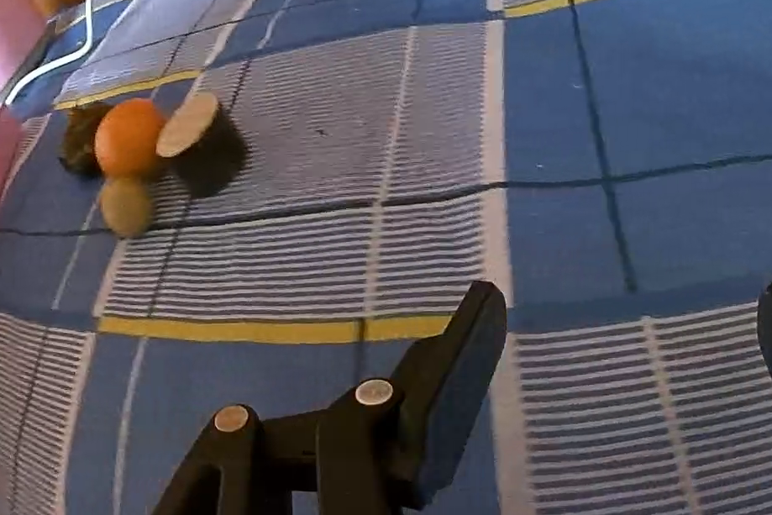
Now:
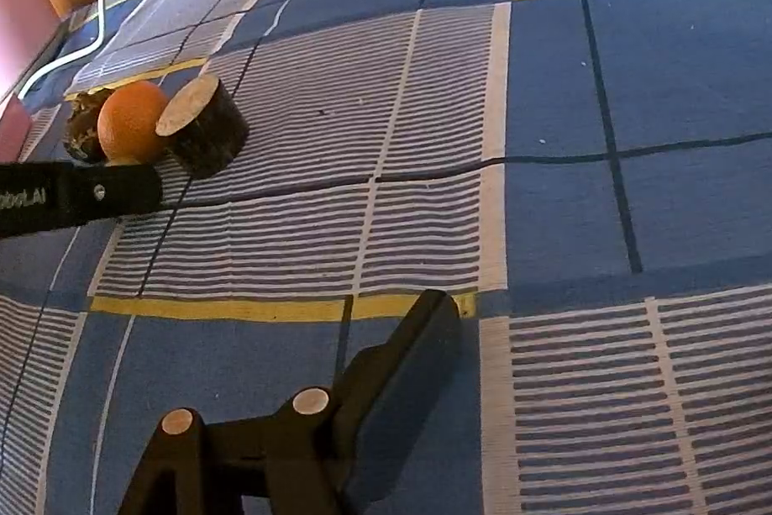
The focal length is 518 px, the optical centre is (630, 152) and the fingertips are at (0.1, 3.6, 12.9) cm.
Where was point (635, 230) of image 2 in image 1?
[630, 253]
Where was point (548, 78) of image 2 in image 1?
[543, 101]
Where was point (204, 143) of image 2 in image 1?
[204, 162]
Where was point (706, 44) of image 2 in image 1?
[694, 67]
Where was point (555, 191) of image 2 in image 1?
[555, 215]
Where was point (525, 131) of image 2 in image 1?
[523, 155]
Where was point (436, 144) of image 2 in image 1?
[437, 167]
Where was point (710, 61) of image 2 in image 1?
[697, 85]
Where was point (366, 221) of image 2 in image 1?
[373, 244]
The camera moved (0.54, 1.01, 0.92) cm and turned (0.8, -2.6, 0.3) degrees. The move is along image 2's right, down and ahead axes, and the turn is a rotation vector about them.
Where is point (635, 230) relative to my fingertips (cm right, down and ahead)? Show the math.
Match in image 1: (630, 253)
Lens distortion: small
With the camera's turn undone = (630, 253) rotated by (-0.8, 2.6, -0.3) degrees = (654, 261)
Parallax in y = 261 - 230 = 31 px
Pixels from centre = 261 - 152 = 109 px
Depth = (focal length * move down - pixels from centre * move ahead) / parallax = (518 * 1.01 - 109 * 0.92) / 31 = (523.18 - 100.28) / 31 = 422.9 / 31 = 13.6 cm
Right of the camera = (x - centre x) * depth / focal length = (635 - 630) * 13.6 / 518 = 0.1 cm
Down from the camera = (y - centre y) * depth / focal length = (230 - 152) * 13.6 / 518 = 2.0 cm
Offset = (right, down, depth) - fingertips = (0.1, 2.0, 13.6) - (0.1, 3.6, 12.9) = (0.0, -1.6, 0.7) cm
Between the fingers? maybe
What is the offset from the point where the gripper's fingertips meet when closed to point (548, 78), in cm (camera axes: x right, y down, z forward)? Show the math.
Match in image 1: (543, 101)
Lens distortion: small
With the camera's turn undone = (543, 101) rotated by (-0.8, 2.6, -0.3) degrees = (567, 109)
Parallax in y = 109 - 78 = 31 px
Pixels from centre = 109 - 152 = -43 px
Depth = (focal length * move down - pixels from centre * move ahead) / parallax = (518 * 1.01 - (-43) * 0.92) / 31 = (523.18 - (-39.56)) / 31 = 562.74 / 31 = 18.2 cm
Right of the camera = (x - centre x) * depth / focal length = (548 - 630) * 18.2 / 518 = -2.9 cm
Down from the camera = (y - centre y) * depth / focal length = (78 - 152) * 18.2 / 518 = -2.6 cm
Offset = (right, down, depth) - fingertips = (-2.9, -2.6, 18.2) - (0.1, 3.6, 12.9) = (-3.0, -6.2, 5.3) cm
Between the fingers? no
